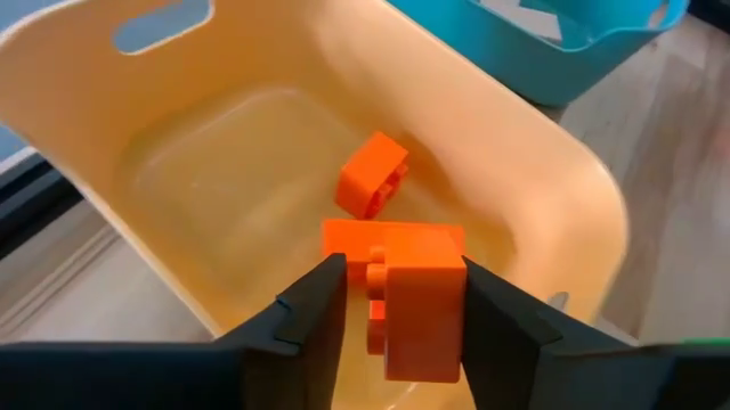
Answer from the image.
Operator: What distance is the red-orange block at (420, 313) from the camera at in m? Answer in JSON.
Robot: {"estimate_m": 0.086}
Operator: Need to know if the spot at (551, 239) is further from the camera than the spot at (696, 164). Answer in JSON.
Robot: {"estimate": false}
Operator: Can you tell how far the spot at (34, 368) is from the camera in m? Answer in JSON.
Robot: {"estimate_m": 0.034}
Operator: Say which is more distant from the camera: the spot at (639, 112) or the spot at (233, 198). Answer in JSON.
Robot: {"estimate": "spot at (639, 112)"}
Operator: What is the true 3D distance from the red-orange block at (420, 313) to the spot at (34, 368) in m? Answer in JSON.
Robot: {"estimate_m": 0.068}
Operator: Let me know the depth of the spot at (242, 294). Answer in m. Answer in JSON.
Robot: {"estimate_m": 0.170}
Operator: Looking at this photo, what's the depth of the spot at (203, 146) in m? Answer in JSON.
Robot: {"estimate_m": 0.200}
